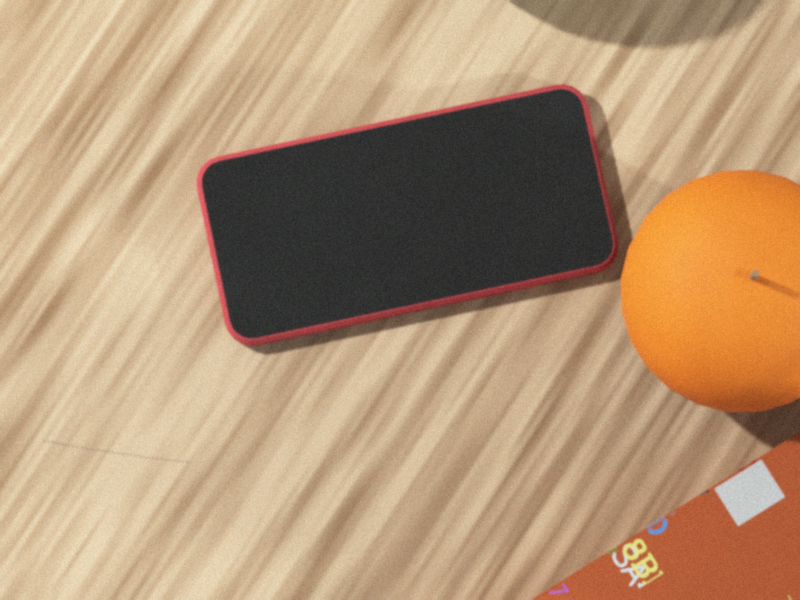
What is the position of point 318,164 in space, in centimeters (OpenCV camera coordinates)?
(-2.9, -4.8, 109.9)

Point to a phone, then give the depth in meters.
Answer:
(407, 215), 1.096 meters

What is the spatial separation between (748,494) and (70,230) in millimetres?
258

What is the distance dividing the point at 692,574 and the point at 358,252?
0.163 m

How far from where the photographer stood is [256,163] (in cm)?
109.9

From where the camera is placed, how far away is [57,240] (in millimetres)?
1105

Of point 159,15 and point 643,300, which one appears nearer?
point 643,300

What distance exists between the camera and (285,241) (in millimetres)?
1096

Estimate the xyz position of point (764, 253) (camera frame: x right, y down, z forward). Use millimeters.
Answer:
(121, -15, 1024)

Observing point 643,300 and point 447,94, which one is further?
point 447,94

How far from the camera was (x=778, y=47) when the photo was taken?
111.0cm

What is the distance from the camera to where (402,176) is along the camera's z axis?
1.098 m

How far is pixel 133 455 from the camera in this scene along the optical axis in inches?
43.14

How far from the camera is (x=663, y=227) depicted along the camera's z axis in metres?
1.040

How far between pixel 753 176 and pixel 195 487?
226 mm

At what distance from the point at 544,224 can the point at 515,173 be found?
0.021 metres

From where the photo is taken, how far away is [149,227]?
110.5 cm
